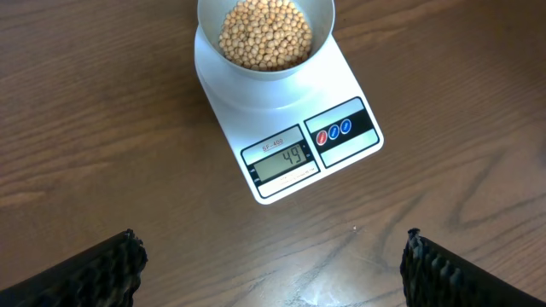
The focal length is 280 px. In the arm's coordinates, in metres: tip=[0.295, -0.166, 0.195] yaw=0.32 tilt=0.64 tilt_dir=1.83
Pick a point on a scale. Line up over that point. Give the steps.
Scale: at (289, 128)
Spot straight below the gripper: (264, 220)
Error right in the image: about 0.024 m
Error up in the image: about 0.094 m
Image right, in the arm's axes = (cos(yaw), sin(yaw)) = (cos(0.32), sin(0.32)) = (0.949, 0.315)
Image up, in the arm's axes = (-sin(yaw), cos(yaw)) = (-0.315, 0.949)
Move = error right * image right + error up * image up = 0.024 * (0.949, 0.315) + 0.094 * (-0.315, 0.949) = (-0.007, 0.097) m
Target = tip + move = (0.295, -0.166) + (-0.007, 0.097) = (0.288, -0.069) m
Length of the move = sqrt((-0.007)^2 + 0.097^2) = 0.097 m
Lined up before the move (within 0.02 m)? 0.097 >= 0.02, so no
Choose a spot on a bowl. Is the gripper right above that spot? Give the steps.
Bowl: at (266, 51)
Spot straight below the gripper: (264, 220)
Error right in the image: about -0.002 m
Error up in the image: about 0.159 m
Image right, in the arm's axes = (cos(yaw), sin(yaw)) = (cos(0.32), sin(0.32)) = (0.949, 0.315)
Image up, in the arm's axes = (-sin(yaw), cos(yaw)) = (-0.315, 0.949)
Move = error right * image right + error up * image up = -0.002 * (0.949, 0.315) + 0.159 * (-0.315, 0.949) = (-0.052, 0.150) m
Target = tip + move = (0.295, -0.166) + (-0.052, 0.150) = (0.243, -0.016) m
Length of the move = sqrt((-0.052)^2 + 0.150^2) = 0.159 m
Lined up (within 0.02 m)? 0.159 >= 0.02, so no
